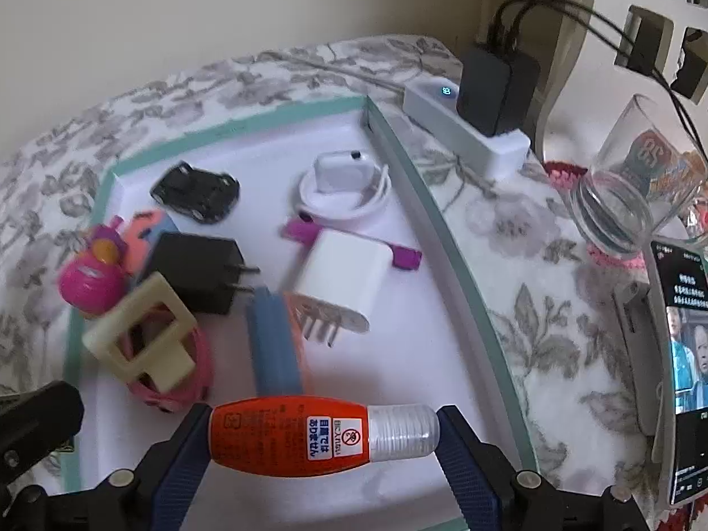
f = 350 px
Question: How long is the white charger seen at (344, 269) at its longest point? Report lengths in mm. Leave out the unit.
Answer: 57

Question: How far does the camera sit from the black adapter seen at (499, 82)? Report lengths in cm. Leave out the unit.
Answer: 16.5

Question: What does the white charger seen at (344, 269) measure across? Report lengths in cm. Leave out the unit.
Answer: 3.9

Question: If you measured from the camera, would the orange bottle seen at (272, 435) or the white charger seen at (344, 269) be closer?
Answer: orange bottle

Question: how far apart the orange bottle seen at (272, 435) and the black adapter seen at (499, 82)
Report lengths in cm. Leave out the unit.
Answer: 23.5

